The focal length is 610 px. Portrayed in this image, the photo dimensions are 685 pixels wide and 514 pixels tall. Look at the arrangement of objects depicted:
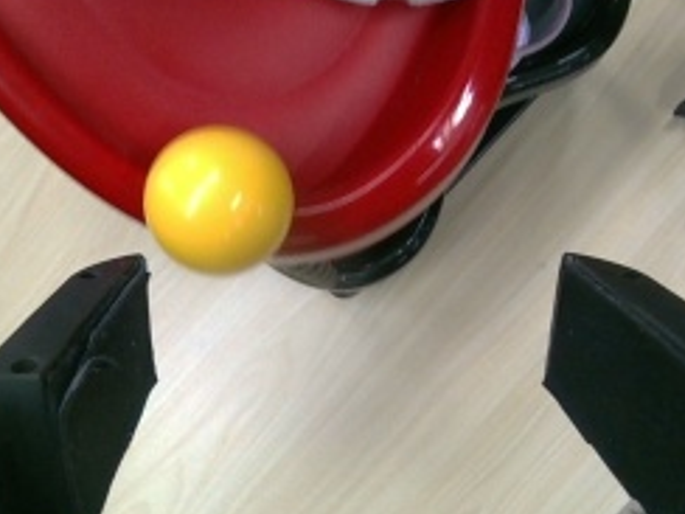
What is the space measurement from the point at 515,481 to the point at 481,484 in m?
0.024

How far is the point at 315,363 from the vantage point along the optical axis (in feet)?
1.516

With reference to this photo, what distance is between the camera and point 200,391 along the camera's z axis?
0.465 meters

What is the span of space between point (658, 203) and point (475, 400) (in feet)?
0.633

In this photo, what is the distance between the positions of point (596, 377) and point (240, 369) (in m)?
0.397

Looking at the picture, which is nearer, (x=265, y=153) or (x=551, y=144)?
(x=265, y=153)

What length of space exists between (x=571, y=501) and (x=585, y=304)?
0.407 meters

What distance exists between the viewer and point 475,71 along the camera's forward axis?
0.481 feet

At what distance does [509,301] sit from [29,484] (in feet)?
1.380

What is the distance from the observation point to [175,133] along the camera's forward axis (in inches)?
5.83

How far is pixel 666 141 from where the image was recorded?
45.9 cm

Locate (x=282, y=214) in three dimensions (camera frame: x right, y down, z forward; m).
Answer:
(-0.013, -0.009, 0.126)

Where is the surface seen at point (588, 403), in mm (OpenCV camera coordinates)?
(36, 22, 94)

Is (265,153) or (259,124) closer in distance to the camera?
(265,153)

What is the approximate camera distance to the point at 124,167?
140 millimetres

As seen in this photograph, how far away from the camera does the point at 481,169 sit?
0.465 metres

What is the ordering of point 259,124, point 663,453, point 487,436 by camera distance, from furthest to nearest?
point 487,436
point 259,124
point 663,453

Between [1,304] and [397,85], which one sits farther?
[1,304]

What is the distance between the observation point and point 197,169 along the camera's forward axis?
11.9 centimetres

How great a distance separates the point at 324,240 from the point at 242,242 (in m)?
0.034

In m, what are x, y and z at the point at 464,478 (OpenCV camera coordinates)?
(0.087, 0.161, 0.449)

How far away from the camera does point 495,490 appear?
1.466ft

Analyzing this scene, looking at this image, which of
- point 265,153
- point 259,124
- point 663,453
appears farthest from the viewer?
point 259,124
